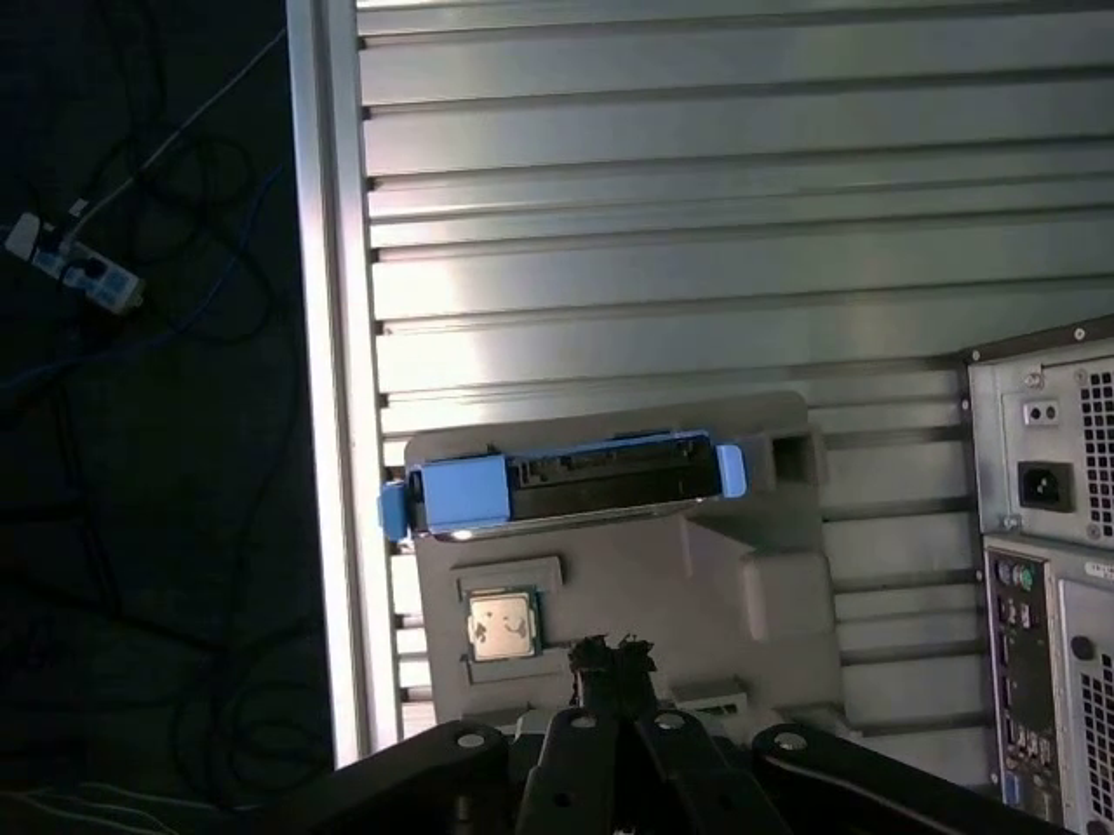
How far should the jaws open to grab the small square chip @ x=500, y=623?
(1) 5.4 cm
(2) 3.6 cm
(2) 3.6 cm
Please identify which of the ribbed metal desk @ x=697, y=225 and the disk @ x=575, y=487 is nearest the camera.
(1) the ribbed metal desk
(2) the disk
(2) the disk
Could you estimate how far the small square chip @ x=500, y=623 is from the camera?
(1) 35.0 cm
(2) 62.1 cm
(1) 35.0 cm
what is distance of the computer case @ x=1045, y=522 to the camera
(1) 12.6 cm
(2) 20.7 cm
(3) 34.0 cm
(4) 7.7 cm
(3) 34.0 cm
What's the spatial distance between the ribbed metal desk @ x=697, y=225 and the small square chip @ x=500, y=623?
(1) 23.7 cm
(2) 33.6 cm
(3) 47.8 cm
(1) 23.7 cm
